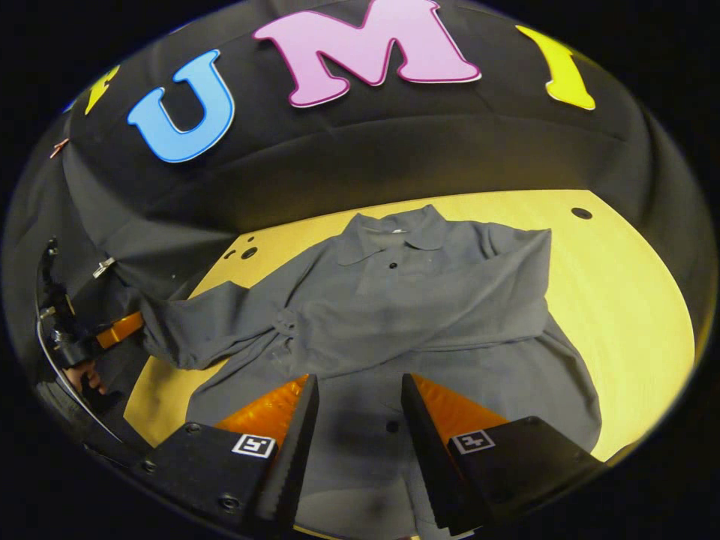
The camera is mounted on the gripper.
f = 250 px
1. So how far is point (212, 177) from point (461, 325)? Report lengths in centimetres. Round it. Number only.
63
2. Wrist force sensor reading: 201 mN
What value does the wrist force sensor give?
201 mN
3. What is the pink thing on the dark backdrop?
It is a cut-out of the letter M.
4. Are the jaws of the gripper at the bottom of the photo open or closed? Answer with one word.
Open
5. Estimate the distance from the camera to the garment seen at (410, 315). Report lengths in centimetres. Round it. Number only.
29
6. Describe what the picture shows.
A grey collared shirt lies on a light wooden table in front of a gripper's two jaws, with another gripper at the left and colourful letters on a black backdrop behind.
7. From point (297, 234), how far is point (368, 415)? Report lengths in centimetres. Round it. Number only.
50
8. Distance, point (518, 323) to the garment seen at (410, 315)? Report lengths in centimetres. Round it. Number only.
13
